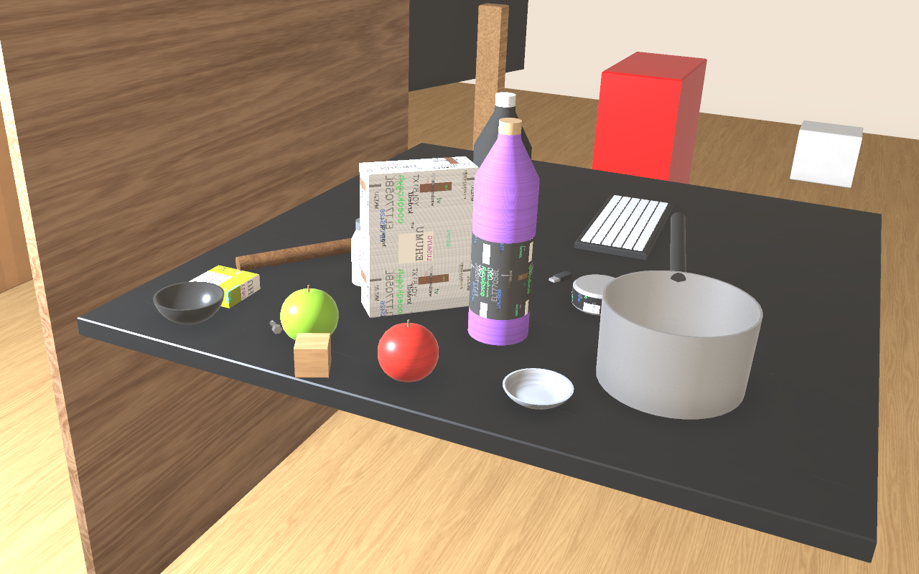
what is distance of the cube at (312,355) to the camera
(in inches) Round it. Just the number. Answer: 44
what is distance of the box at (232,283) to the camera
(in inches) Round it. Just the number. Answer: 52
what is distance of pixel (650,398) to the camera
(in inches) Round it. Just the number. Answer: 42
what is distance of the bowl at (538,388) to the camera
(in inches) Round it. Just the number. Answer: 44
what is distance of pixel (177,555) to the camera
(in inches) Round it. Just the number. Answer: 66
